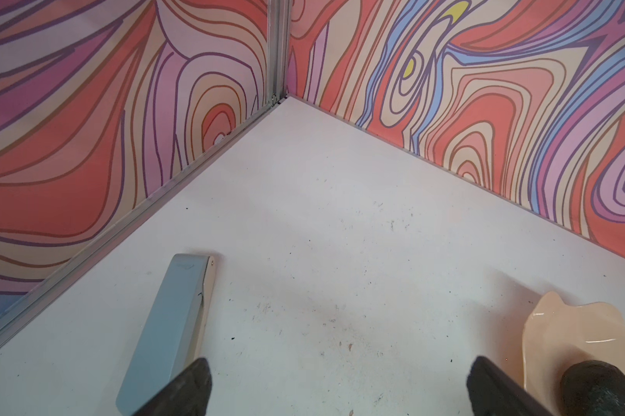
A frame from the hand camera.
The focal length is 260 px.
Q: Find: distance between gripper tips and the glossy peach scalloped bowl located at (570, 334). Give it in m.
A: 0.427 m.
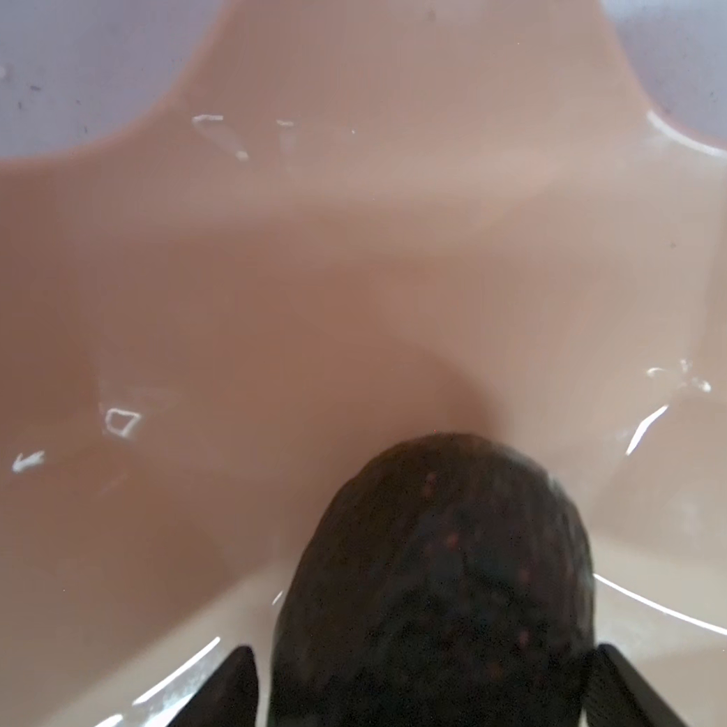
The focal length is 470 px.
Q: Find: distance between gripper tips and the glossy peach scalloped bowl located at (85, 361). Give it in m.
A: 0.081 m.
